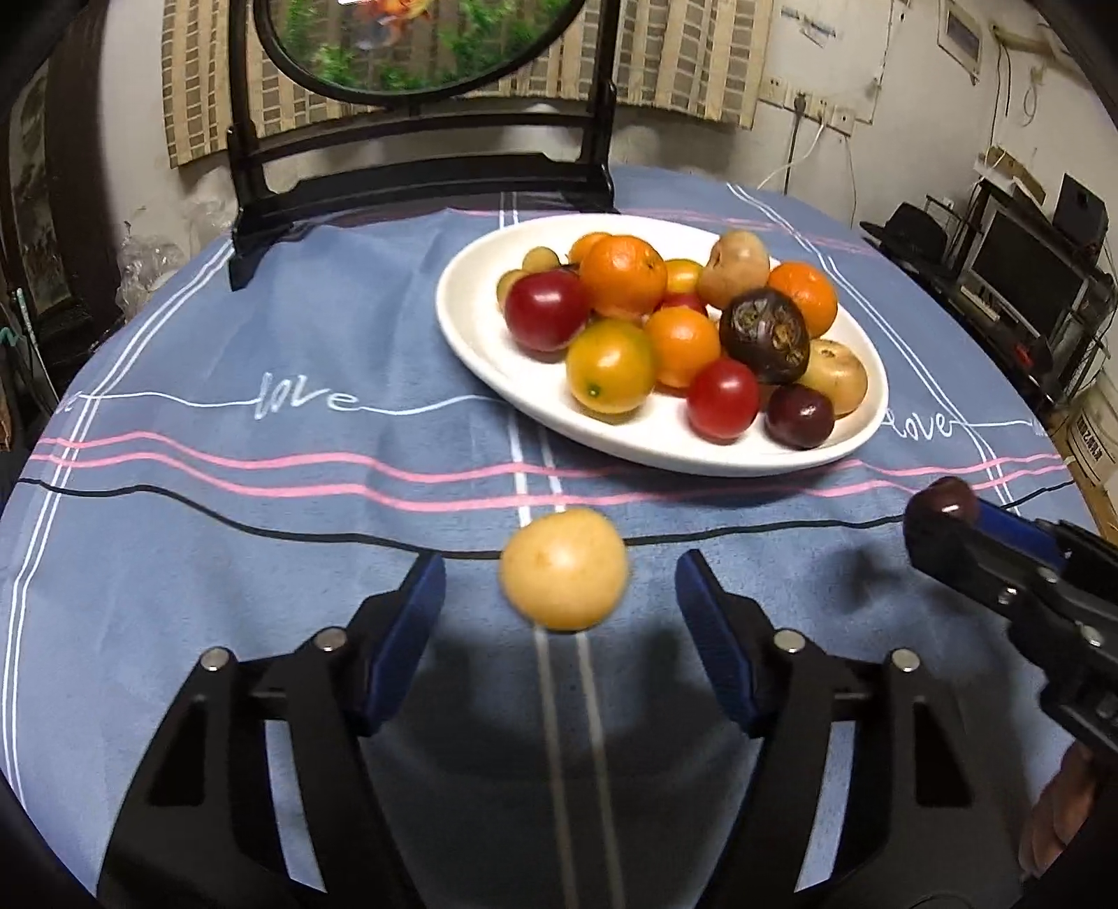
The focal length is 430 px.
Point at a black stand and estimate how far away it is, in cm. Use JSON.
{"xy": [584, 181], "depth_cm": 36.1}
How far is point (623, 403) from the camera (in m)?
0.16
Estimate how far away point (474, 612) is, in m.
0.13
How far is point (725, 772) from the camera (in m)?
0.10
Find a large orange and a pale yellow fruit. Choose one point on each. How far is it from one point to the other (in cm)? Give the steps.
Large orange: pixel (622, 273), depth ≈ 19.6 cm
Pale yellow fruit: pixel (564, 566), depth ≈ 11.5 cm
Difference across the image ≈ 12.0 cm
Depth difference = 19.6 - 11.5 = 8.1 cm
Straight-line distance = sqrt(difference across the image^2 + depth difference^2) = sqrt(12.0^2 + 8.1^2) = 14.5 cm
